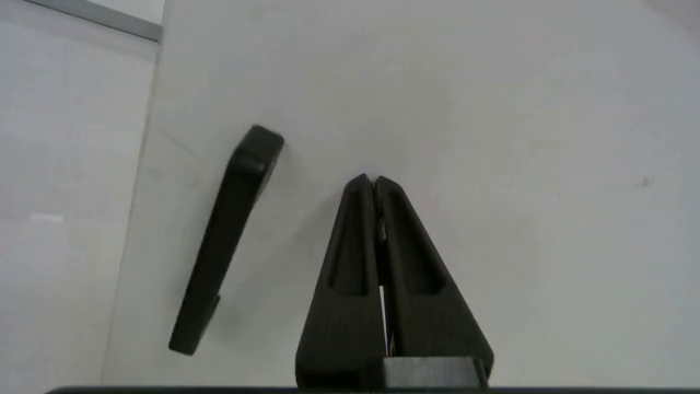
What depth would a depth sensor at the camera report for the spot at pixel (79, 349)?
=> 0.598 m.
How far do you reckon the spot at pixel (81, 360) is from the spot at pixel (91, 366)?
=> 0.018 m.
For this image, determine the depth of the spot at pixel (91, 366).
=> 0.596 m.
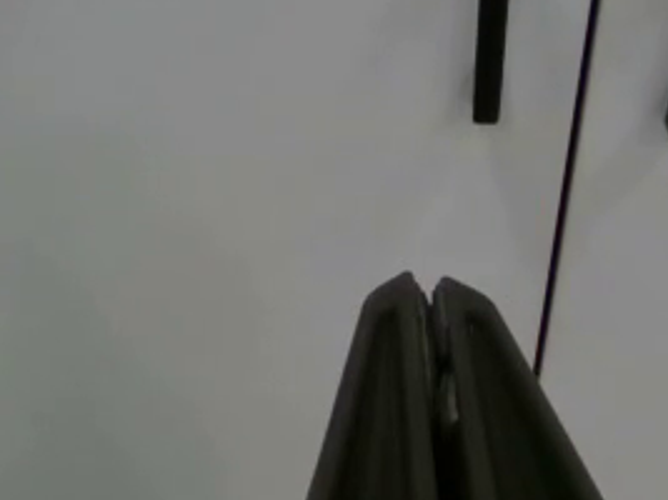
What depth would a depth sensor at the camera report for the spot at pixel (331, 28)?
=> 0.327 m.
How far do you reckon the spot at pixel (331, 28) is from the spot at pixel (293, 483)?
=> 0.279 m.
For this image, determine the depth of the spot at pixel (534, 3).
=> 0.309 m.
